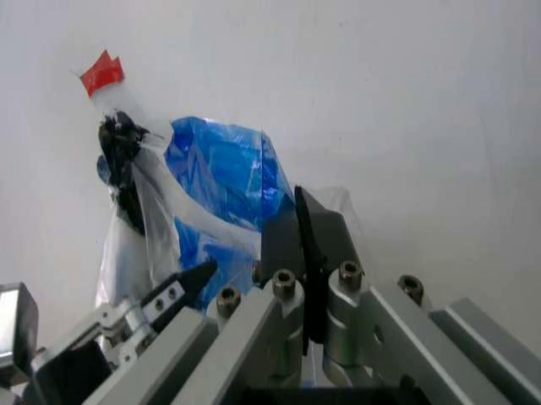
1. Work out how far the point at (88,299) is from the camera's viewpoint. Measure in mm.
That's 433 millimeters.
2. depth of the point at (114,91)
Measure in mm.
It's about 356 millimeters away.
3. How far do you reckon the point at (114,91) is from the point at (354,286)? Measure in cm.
Close to 37.7 centimeters.
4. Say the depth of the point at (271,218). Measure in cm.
Close to 11.3 centimeters.
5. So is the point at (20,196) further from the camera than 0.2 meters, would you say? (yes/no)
Yes
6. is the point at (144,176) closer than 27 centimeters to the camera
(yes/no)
No
